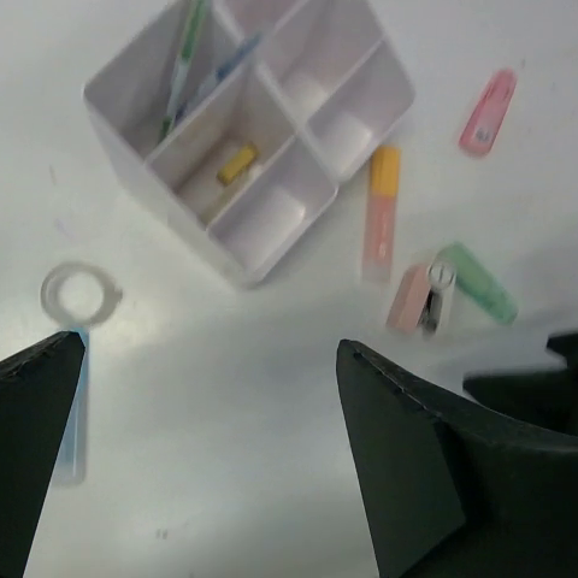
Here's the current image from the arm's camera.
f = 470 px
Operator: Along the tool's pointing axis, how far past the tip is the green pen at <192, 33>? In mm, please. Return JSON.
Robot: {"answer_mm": 218}
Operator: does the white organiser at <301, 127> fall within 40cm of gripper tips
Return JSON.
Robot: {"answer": true}
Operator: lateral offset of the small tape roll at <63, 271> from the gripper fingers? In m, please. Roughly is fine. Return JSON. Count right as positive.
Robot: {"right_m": -0.12}
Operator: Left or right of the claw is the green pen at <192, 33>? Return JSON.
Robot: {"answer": "left"}
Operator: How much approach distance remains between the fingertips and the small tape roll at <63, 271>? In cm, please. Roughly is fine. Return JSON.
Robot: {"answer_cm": 17}
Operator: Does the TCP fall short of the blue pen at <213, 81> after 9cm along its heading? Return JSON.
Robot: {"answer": true}
